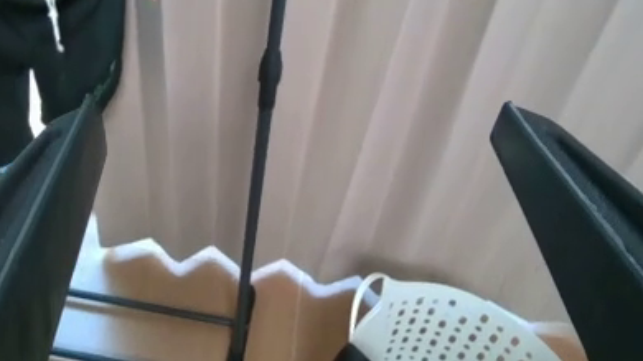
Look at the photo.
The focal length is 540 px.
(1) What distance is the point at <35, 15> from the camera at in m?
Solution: The camera is 0.75 m from the point at <35, 15>.
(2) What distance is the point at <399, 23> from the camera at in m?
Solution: The camera is 0.94 m from the point at <399, 23>.
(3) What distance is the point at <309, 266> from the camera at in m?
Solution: The camera is 1.42 m from the point at <309, 266>.
